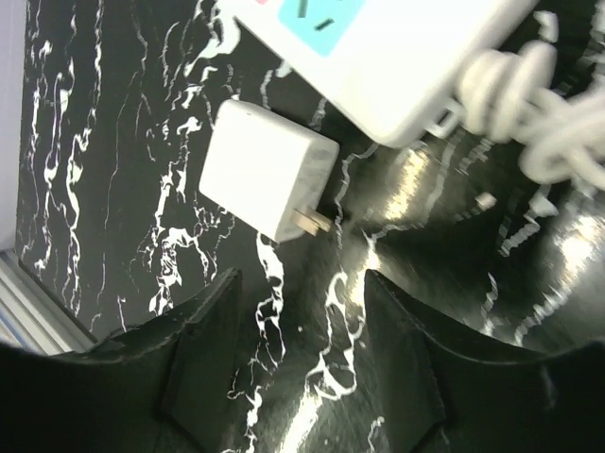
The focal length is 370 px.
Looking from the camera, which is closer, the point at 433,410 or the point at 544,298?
the point at 433,410

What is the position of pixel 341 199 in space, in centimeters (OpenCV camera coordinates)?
(1.8, -1.6, 19.1)

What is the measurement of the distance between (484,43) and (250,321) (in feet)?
0.631

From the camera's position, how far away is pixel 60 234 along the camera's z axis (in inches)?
13.88

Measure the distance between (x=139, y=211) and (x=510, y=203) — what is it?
0.818ft

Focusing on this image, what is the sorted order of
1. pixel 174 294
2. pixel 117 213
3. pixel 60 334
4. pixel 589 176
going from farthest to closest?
pixel 60 334, pixel 117 213, pixel 174 294, pixel 589 176

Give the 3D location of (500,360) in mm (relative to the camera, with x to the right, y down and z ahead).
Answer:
(33, 22, 62)

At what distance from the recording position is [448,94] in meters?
0.143

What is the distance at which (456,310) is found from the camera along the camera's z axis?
6.67 inches

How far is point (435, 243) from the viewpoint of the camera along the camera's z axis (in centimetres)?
17.0

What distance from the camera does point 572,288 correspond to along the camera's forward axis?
14.4cm

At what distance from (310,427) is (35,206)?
34.5 cm

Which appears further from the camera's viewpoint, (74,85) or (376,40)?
(74,85)

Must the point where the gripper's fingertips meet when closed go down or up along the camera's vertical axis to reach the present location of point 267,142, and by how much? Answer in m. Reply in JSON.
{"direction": "up", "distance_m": 0.061}

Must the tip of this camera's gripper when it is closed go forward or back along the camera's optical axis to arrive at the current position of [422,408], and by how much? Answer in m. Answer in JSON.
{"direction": "back", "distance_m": 0.071}

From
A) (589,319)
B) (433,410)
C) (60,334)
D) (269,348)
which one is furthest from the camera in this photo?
(60,334)

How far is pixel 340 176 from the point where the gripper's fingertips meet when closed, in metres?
0.065

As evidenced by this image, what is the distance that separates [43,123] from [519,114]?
15.21 inches

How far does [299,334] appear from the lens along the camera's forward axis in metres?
0.219

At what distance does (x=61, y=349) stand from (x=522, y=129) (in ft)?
1.477

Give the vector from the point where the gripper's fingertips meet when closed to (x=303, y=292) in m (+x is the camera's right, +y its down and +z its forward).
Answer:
(0.000, 0.016, 0.064)

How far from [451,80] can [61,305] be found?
0.414 metres

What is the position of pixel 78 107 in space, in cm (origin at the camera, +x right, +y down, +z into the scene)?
(-18.9, -10.3, 30.4)

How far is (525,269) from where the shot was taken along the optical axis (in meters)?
0.152

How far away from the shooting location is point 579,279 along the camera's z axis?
14.3 centimetres

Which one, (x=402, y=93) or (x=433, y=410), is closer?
(x=433, y=410)

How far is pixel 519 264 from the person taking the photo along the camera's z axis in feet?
0.502
